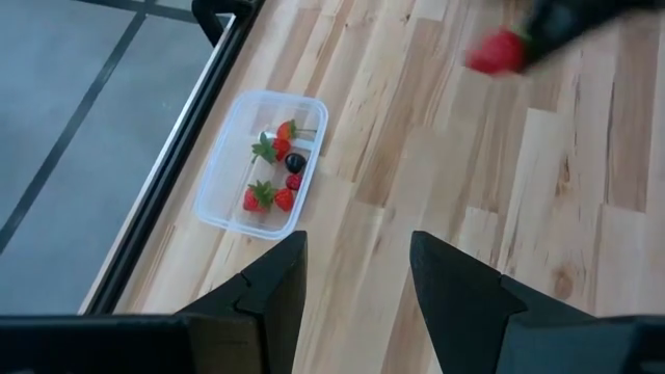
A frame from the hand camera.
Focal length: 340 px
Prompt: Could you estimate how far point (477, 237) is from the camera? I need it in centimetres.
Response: It's roughly 37.2 cm from the lens.

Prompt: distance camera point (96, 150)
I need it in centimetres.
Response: Roughly 158.9 cm from the viewpoint.

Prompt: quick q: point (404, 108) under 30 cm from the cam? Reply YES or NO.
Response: NO.

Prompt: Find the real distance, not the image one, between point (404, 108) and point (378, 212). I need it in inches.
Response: Somewhere around 5.8 in.

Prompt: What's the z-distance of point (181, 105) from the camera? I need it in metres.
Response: Maybe 1.620 m.

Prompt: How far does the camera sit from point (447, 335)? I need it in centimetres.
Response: It's roughly 8.2 cm from the lens.

